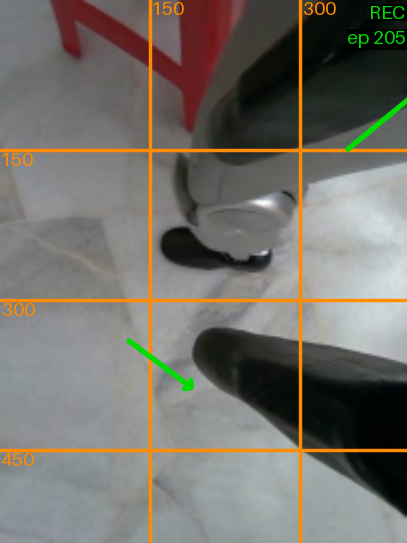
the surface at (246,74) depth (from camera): 7.4 cm
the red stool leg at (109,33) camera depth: 53.7 cm
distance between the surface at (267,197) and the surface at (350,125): 16.5 cm
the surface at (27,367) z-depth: 61.6 cm
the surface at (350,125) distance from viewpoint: 7.9 cm
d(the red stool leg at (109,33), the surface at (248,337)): 61.2 cm
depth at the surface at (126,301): 63.2 cm
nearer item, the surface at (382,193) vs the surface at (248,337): the surface at (248,337)
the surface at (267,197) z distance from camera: 24.3 cm
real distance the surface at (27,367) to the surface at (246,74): 66.8 cm
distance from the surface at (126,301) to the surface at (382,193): 53.3 cm
